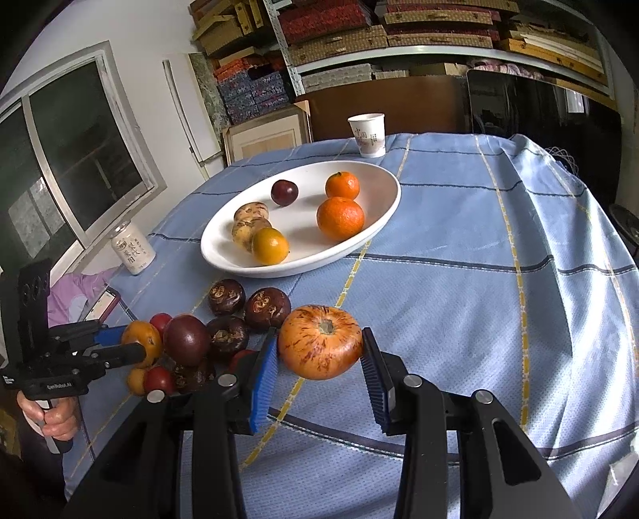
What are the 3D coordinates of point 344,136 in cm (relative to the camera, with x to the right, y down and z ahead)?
(12.9, -74.9, 120.3)

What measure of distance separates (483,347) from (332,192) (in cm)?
24.4

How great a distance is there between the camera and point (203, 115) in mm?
1271

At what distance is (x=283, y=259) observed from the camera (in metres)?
0.244

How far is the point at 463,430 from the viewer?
0.061m

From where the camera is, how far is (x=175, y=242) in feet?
1.311

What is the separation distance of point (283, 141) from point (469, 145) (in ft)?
3.749

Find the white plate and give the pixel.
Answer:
[383, 208]

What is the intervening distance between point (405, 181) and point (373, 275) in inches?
7.88

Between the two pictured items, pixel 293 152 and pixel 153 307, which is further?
pixel 293 152

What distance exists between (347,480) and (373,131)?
49.9 centimetres

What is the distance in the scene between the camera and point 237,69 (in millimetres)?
1152

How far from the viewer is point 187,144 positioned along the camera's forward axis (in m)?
1.256

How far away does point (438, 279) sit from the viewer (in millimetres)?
197

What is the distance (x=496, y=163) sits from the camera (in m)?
0.328

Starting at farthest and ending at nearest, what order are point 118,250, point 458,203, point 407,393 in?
point 118,250 > point 458,203 > point 407,393

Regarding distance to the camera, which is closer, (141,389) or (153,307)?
(141,389)

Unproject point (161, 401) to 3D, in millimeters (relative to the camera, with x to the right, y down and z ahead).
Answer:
(-54, 43, 62)

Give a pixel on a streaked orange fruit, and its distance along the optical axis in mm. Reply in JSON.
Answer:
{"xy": [320, 346], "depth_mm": 102}
